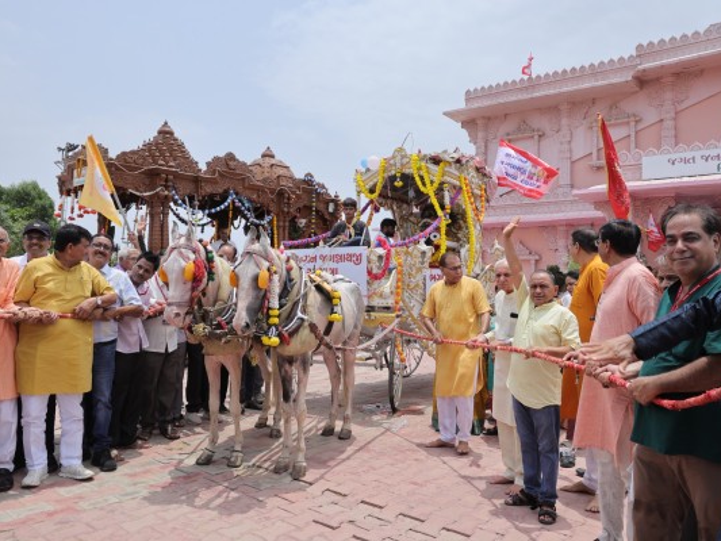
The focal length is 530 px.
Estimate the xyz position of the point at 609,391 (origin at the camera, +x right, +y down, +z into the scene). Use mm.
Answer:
(1517, 738, 3262)

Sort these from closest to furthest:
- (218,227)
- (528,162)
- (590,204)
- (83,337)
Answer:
(83,337) < (528,162) < (218,227) < (590,204)

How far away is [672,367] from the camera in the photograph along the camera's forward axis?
90.1 inches

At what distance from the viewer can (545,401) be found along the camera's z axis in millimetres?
3828

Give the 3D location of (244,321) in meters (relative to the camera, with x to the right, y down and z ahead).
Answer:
(-0.95, 0.42, 4.38)

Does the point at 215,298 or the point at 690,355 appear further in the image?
the point at 215,298

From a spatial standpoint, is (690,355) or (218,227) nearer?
(690,355)

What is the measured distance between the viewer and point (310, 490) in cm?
448

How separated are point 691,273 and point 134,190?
11828 mm

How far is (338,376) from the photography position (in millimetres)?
6390

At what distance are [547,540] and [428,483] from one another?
1.25 metres

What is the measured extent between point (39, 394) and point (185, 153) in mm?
9533

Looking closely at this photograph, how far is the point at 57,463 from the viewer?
4.89 metres

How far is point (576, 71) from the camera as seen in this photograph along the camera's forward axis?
841 inches

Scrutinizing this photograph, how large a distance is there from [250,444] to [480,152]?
798 inches

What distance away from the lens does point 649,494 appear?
238cm

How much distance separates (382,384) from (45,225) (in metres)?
5.84

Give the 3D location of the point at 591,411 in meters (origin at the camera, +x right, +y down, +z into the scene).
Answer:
(1.48, 0.90, 3.42)

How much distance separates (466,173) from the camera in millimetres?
7459

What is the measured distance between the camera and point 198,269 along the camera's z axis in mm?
4721

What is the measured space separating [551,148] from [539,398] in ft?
66.8

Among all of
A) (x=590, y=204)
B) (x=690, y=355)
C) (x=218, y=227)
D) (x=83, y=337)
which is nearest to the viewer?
(x=690, y=355)

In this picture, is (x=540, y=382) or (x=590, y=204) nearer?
(x=540, y=382)
